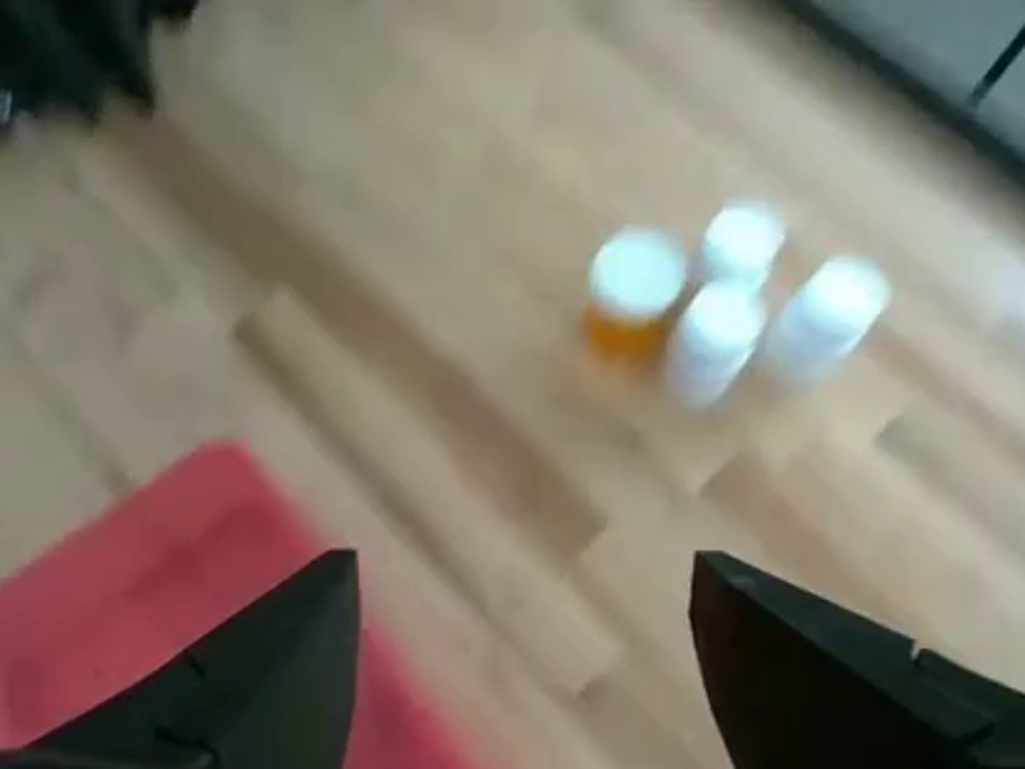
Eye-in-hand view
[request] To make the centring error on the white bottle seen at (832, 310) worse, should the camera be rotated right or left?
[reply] left
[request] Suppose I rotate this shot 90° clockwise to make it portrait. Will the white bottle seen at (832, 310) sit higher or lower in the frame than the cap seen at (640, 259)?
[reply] lower
